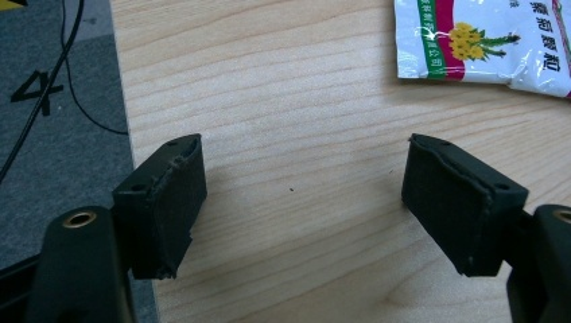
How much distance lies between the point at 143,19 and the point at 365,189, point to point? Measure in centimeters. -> Roughly 12 cm.
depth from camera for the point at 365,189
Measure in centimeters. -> The depth is 11 cm.
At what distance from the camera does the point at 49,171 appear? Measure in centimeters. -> Close to 70 cm.
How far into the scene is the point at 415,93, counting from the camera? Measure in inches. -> Close to 5 in.
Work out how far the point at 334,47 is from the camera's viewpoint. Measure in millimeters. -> Estimated at 124 mm.
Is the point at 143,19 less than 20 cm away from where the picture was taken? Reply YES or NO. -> YES
